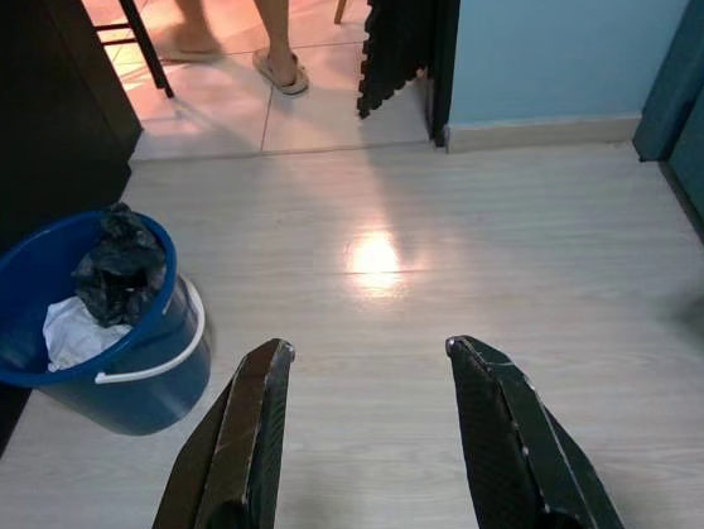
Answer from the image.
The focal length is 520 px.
Depth of the spot at pixel (635, 342) from the viewer? Give it in centimeters. Tell me briefly. -> The camera is 89.5 centimetres from the spot at pixel (635, 342).
If I'm looking through this camera, how far away is the spot at pixel (398, 110)? Give it in centimeters. Tell me briefly. -> 133.5 centimetres.
45 centimetres — is the spot at pixel (452, 248) closer than that to the camera? -> no
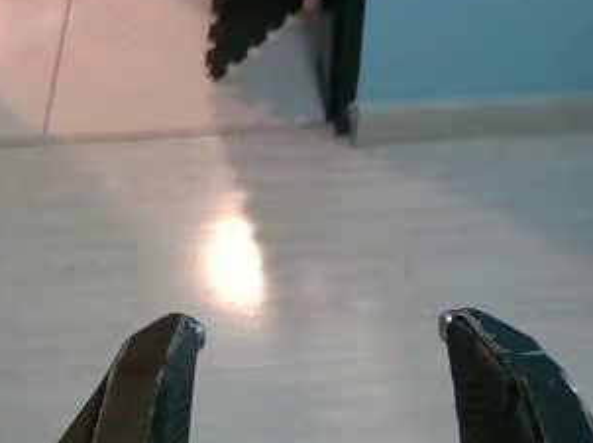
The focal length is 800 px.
Depth of the spot at pixel (285, 387) from the viewer? Give it in centimeters. Tell me briefly. -> The camera is 90.8 centimetres from the spot at pixel (285, 387).
If I'm looking through this camera, how far away is the spot at pixel (350, 349)? Give it in centimeters. Tell me briefly. -> 93.7 centimetres.
200 centimetres — is the spot at pixel (385, 6) closer than that to the camera? -> yes
